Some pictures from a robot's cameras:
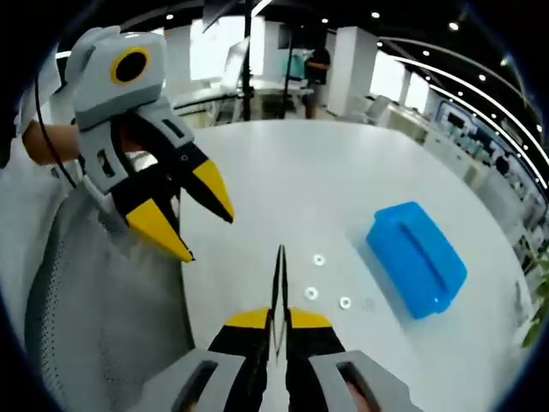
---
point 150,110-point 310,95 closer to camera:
Point 150,110.
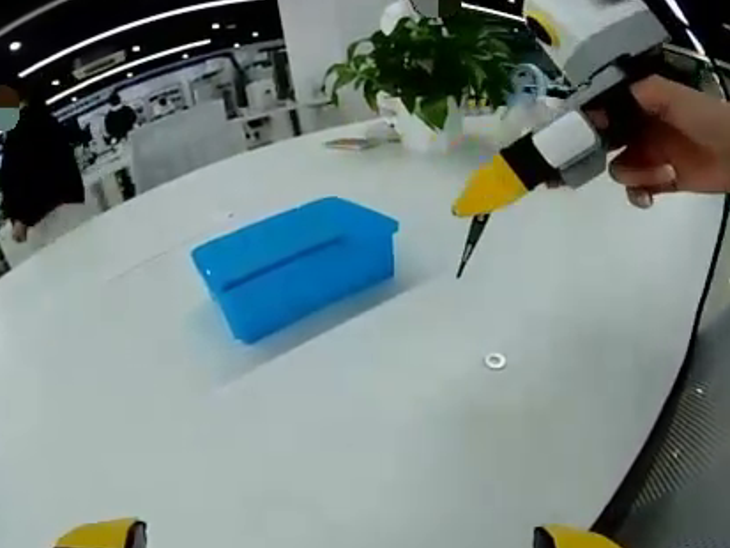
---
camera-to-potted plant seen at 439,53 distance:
605mm.
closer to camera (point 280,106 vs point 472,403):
Point 472,403.
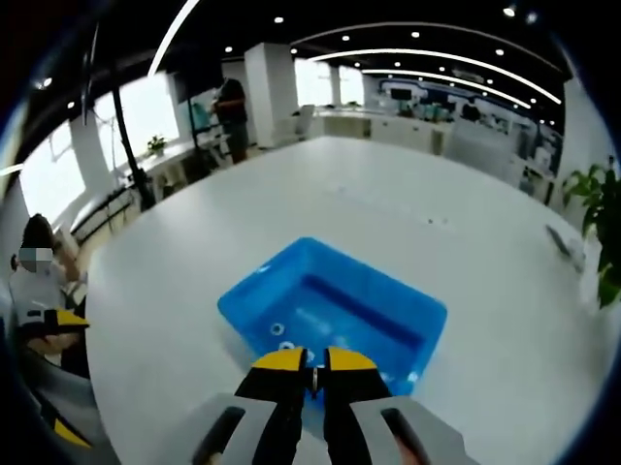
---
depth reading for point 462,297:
203mm.
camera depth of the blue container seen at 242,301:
185mm.
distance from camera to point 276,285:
215mm.
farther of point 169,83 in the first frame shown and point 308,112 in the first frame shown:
Point 169,83 in the first frame shown.
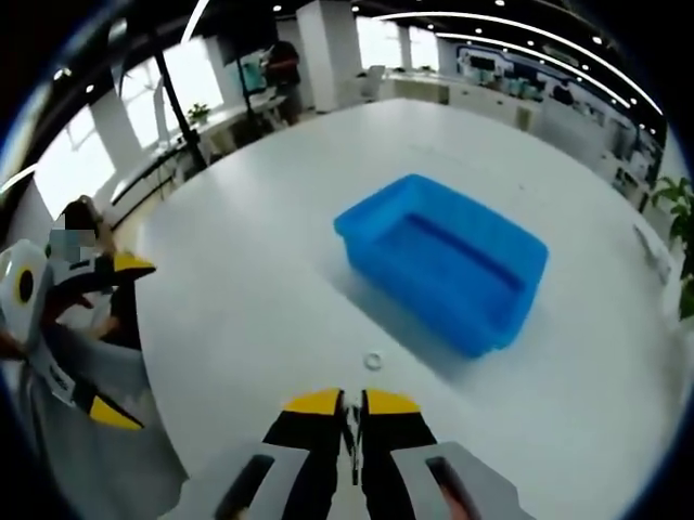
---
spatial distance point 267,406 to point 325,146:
484mm.
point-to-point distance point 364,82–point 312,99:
2365mm.
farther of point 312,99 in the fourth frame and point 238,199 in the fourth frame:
Point 312,99 in the fourth frame.
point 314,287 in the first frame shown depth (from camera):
206mm.
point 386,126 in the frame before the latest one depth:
2039mm.
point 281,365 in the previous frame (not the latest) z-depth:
79mm.
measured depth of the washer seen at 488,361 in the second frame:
250mm.
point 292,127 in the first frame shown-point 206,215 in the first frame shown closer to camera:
Point 206,215 in the first frame shown.
